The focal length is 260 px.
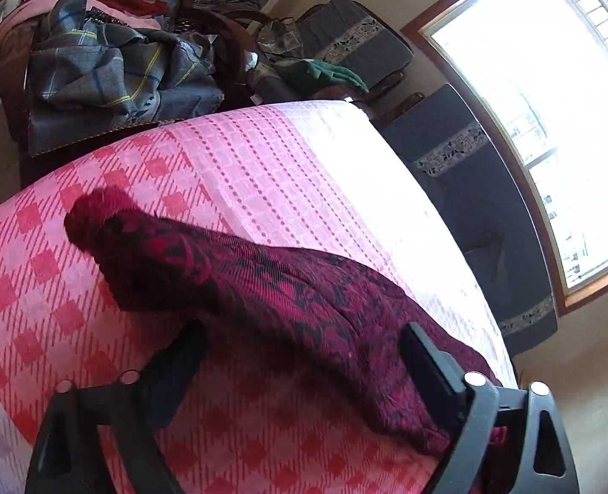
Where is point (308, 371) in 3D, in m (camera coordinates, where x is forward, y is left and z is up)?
(0.141, -0.003, -0.073)

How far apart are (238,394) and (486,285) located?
50.57 inches

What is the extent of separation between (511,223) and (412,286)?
3.747 feet

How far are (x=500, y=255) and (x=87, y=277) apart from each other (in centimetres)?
135.6

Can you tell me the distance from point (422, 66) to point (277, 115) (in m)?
1.267

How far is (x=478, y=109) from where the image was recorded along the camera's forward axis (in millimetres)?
960

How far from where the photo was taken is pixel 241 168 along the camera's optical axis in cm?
18.0

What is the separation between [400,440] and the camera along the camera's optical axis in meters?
0.159

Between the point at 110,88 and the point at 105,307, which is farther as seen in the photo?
the point at 110,88

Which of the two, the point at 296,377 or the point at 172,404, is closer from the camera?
the point at 172,404

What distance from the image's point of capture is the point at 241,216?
0.535 feet

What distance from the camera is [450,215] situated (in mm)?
1110

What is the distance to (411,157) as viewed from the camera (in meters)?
1.105

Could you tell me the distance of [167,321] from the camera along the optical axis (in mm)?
109

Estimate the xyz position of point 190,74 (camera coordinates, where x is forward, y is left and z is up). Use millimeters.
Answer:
(541, 305, 466)

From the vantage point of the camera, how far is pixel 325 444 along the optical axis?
4.90 inches

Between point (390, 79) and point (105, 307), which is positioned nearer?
point (105, 307)
